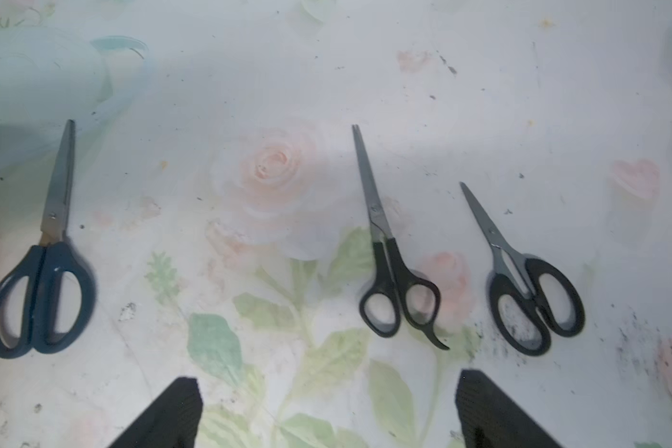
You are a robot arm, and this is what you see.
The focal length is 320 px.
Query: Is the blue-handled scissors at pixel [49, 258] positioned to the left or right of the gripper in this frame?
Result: Left.
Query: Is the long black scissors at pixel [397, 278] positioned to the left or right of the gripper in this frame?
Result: Right.
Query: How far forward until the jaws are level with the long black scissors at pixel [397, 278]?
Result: 11.7 cm.
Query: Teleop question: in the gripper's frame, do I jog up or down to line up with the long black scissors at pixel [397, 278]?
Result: Down.
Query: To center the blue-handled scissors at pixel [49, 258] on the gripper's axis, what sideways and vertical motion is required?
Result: Left by 19.5 cm, down by 5.1 cm.
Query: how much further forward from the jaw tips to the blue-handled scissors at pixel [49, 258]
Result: 12.5 cm.
